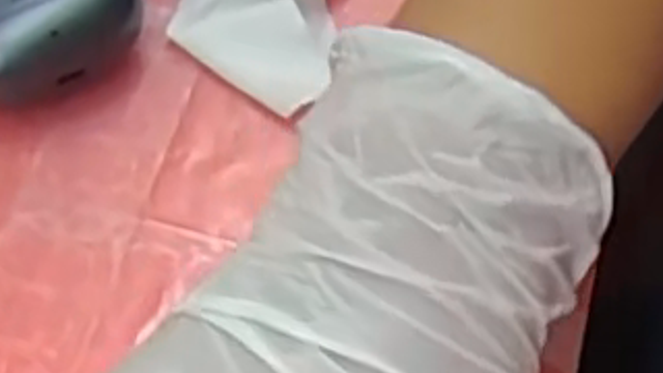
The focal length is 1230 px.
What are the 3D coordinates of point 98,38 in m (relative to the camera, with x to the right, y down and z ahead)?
(-0.065, -0.041, 0.340)

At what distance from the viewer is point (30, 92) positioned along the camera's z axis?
33.7cm

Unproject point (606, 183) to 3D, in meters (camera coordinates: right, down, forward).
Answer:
(0.048, -0.001, 0.218)

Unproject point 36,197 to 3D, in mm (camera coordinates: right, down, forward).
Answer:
(-80, 3, 333)

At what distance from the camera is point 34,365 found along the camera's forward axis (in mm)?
307

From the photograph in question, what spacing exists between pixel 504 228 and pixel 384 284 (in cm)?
2.3

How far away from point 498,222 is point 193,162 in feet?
0.480

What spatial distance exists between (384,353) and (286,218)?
3.1 centimetres

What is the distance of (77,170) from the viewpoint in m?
0.338

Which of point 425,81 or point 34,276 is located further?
point 34,276

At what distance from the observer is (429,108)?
0.215 m

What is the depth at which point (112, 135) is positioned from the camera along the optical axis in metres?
0.345

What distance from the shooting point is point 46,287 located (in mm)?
318

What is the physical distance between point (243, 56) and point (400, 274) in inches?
6.35

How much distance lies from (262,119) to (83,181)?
0.053 meters

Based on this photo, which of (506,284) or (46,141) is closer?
(506,284)

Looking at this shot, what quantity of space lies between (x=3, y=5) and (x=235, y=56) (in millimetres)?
66

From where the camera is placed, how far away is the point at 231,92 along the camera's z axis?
1.159 ft

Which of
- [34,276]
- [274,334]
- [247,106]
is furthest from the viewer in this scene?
[247,106]

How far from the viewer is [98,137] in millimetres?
345

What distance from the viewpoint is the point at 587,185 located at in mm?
217

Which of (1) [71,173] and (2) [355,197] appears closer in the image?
(2) [355,197]

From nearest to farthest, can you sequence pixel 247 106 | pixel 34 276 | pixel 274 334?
pixel 274 334, pixel 34 276, pixel 247 106
